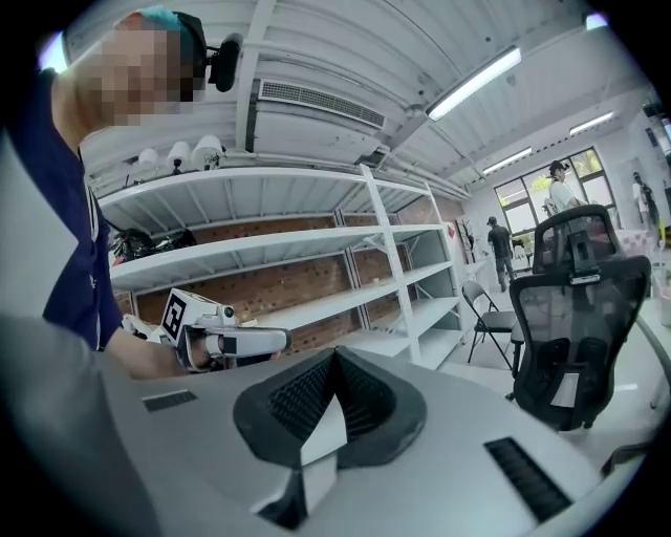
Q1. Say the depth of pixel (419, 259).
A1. 1.922 m

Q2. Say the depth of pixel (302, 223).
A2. 1.483 m

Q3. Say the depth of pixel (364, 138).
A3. 1.411 m

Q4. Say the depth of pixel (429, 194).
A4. 1.539 m

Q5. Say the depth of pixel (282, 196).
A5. 1.082 m

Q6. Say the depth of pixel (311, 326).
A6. 1.374 m

